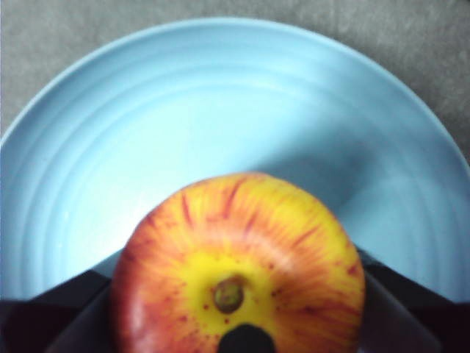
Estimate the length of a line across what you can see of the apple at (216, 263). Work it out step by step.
Real size: about 6.6 cm
Edge pixels: (117, 263), (360, 263)
Size in pixels = 360 - 117 = 243 px
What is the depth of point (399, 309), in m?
0.093
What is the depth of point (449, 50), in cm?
14.5
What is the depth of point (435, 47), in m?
0.145
